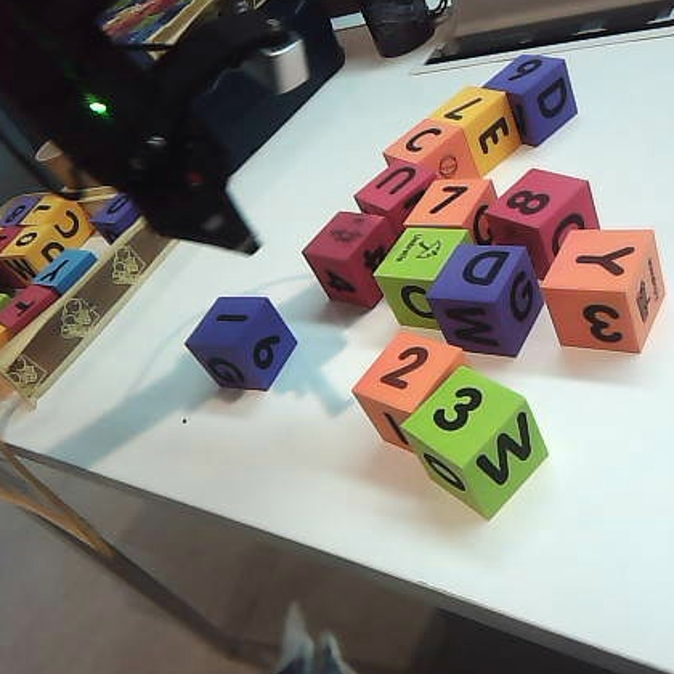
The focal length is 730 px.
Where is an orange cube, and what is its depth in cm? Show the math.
Pixel: (602, 286)
Opposite edges: (603, 230), (603, 349)
Apparent size = 349 − 230 = 119 px
True size ≈ 7.0 cm
Distance = focal length × true size / apparent size = 730 × 7.0 / 119 = 42.9 cm
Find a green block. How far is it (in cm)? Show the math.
Pixel: (474, 435)
Opposite edges: (434, 394), (521, 482)
Apparent size = √((521 − 434)² + (482 − 394)²) = 124 px
True size ≈ 6.6 cm
Distance = focal length × true size / apparent size = 730 × 6.6 / 124 = 38.9 cm
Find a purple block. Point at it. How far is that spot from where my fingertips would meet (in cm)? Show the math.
Where the fingertips would meet: pixel (313, 657), depth ≈ 9.6 cm
Purple block: pixel (485, 296), depth ≈ 43.9 cm
Forward = object depth − fingertip depth = 43.9 − 9.6 = 34.3 cm
Right of the fingertips ≈ 7.2 cm
Down from the fingertips ≈ -8.4 cm
Total distance = √(forward² + right² + down²) = √(34.3² + 7.2² + (-8.4)²) = 36.0 cm
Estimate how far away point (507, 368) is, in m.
0.461
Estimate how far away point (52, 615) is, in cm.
149.6
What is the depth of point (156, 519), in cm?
157.6
